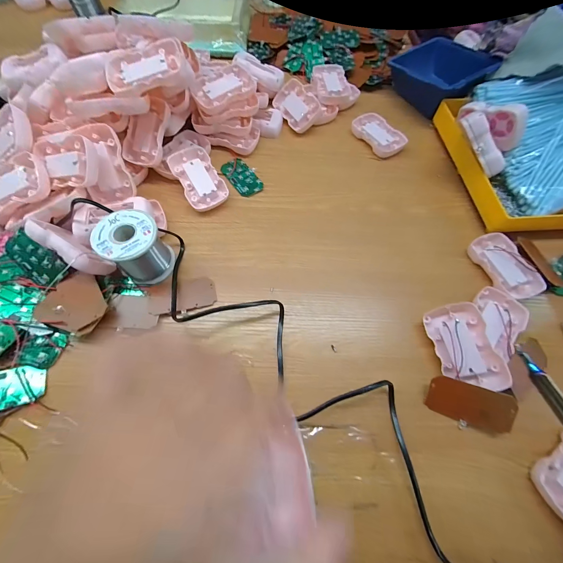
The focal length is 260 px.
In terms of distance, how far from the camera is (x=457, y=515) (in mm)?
235

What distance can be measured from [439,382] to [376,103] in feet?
1.54

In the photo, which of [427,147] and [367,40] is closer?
[427,147]

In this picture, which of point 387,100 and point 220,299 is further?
point 387,100

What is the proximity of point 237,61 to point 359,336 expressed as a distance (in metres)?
0.46

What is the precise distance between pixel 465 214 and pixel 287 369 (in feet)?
1.10

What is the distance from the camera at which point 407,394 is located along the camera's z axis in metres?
0.27

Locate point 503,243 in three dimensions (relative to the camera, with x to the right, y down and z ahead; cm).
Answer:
(29.1, -4.9, 34.1)

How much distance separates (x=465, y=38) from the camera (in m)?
0.52

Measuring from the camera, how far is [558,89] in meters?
0.36

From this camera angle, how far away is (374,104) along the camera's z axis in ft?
1.54

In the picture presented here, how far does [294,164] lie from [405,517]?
0.44 meters

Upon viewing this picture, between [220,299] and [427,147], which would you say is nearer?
[220,299]

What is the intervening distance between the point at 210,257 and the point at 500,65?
54.1cm

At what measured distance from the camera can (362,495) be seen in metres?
0.23

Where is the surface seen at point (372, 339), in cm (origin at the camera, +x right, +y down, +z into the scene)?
(10.2, 6.6, 29.4)

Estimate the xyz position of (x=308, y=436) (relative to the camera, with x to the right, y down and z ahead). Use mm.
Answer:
(26, 148, 249)

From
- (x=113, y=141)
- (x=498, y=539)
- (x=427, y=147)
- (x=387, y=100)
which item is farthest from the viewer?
(x=387, y=100)

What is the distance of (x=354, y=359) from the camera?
0.29 metres

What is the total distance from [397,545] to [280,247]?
0.32 m

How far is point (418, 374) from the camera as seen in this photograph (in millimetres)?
277

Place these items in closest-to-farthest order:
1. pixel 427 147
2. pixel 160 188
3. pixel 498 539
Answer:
pixel 498 539 < pixel 160 188 < pixel 427 147

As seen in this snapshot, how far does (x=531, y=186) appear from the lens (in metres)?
0.34
